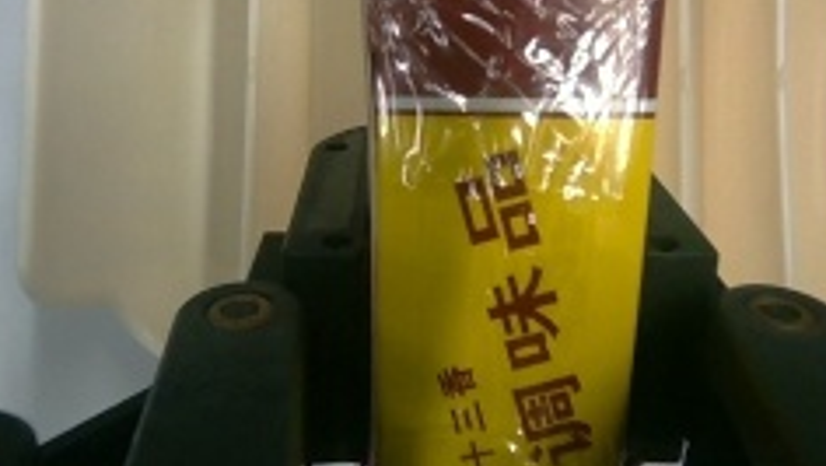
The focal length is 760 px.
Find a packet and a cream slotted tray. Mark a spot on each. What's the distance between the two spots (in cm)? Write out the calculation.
Packet: at (512, 275), depth ≈ 7.5 cm
Cream slotted tray: at (127, 99), depth ≈ 18.5 cm
Difference across the image ≈ 8.2 cm
Depth difference = 18.5 - 7.5 = 11.0 cm
Distance = sqrt(difference across the image^2 + depth difference^2) = sqrt(8.2^2 + 11.0^2) = 13.7 cm
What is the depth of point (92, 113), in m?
0.168
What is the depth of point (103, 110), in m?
0.173
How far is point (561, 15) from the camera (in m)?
0.072
